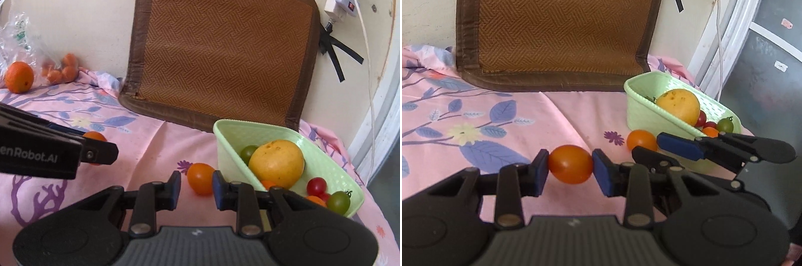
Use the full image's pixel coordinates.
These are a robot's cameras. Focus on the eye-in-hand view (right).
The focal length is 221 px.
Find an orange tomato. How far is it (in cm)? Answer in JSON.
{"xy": [570, 163], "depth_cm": 13.6}
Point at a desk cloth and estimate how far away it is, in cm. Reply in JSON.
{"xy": [420, 136], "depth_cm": 16.5}
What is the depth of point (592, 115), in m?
0.280
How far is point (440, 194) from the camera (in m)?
0.077
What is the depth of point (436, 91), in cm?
23.2
